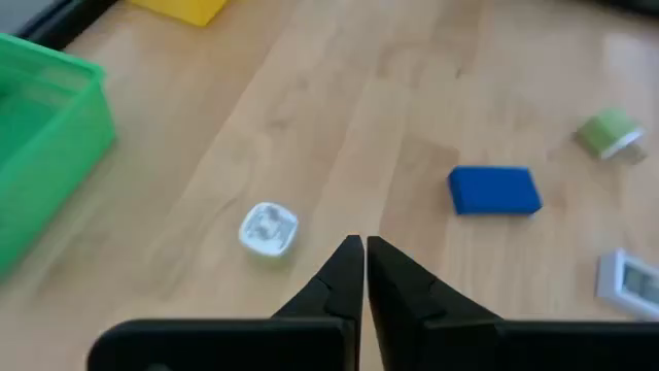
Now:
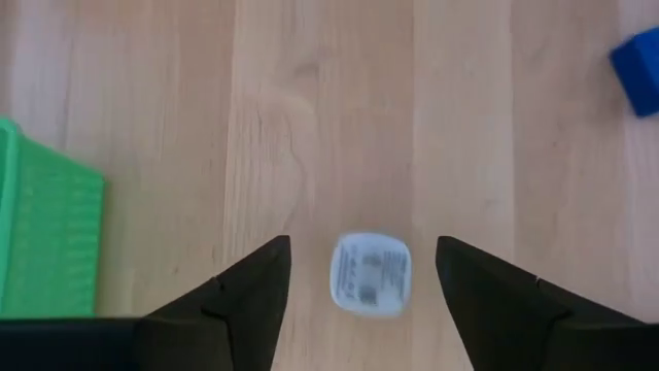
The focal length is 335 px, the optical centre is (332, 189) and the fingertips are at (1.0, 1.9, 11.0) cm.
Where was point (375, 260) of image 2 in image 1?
[276, 217]
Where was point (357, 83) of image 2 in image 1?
[304, 142]
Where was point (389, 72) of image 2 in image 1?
[324, 143]
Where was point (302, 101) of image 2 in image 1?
[267, 139]
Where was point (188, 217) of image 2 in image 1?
[161, 178]
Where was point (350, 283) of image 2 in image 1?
[255, 227]
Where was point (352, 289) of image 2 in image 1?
[255, 230]
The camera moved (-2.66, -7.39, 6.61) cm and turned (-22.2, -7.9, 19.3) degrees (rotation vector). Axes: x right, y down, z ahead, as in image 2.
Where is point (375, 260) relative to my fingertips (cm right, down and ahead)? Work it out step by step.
Same point in image 1: (276, 217)
Lens distortion: small
With the camera's turn undone = (276, 217) rotated by (22.2, 7.9, -19.3) degrees = (312, 97)
Disparity in y = 97 - 260 = -163 px
Pixels from centre = 97 - 189 = -92 px
Depth = (focal length × move down - pixels from centre × move ahead) / disparity = (335 × (-7.39) - (-92) × 6.61) / (-163) = (-2475.65 - (-608.12)) / (-163) = -1867.53 / (-163) = 11.5 cm
Right of the camera = (x - centre x) × depth / focal length = (375 - 332) × 11.5 / 335 = 1.5 cm
Down from the camera = (y - centre y) × depth / focal length = (260 - 189) × 11.5 / 335 = 2.4 cm
From the fingertips = (right, down, depth) - fingertips = (1.5, 2.4, 11.5) - (1.0, 1.9, 11.0) = (0.5, 0.5, 0.5) cm
Between the fingers? yes
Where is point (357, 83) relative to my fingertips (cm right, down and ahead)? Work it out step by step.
Same point in image 1: (304, 142)
Lens distortion: small
With the camera's turn undone = (304, 142) rotated by (22.2, 7.9, -19.3) degrees = (310, 4)
Disparity in y = 4 - 83 = -79 px
Pixels from centre = 4 - 189 = -185 px
Depth = (focal length × move down - pixels from centre × move ahead) / disparity = (335 × (-7.39) - (-185) × 6.61) / (-79) = (-2475.65 - (-1222.85)) / (-79) = -1252.8 / (-79) = 15.9 cm
Right of the camera = (x - centre x) × depth / focal length = (357 - 332) × 15.9 / 335 = 1.2 cm
Down from the camera = (y - centre y) × depth / focal length = (83 - 189) × 15.9 / 335 = -5.0 cm
From the fingertips = (right, down, depth) - fingertips = (1.2, -5.0, 15.9) - (1.0, 1.9, 11.0) = (0.2, -6.9, 4.9) cm
Between the fingers? no
